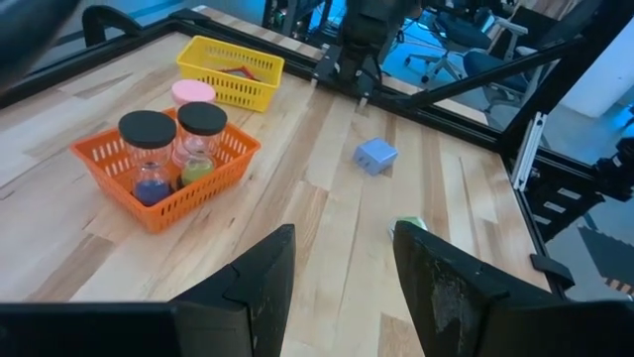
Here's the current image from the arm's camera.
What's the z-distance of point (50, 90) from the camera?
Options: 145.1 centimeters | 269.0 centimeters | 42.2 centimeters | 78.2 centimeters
42.2 centimeters
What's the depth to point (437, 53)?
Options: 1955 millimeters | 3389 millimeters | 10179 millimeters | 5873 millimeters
3389 millimeters
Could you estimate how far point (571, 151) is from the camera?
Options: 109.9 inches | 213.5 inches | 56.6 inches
109.9 inches
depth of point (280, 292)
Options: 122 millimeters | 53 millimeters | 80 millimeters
80 millimeters
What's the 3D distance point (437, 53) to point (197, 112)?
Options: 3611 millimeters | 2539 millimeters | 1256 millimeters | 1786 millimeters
3611 millimeters
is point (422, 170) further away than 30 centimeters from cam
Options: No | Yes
Yes
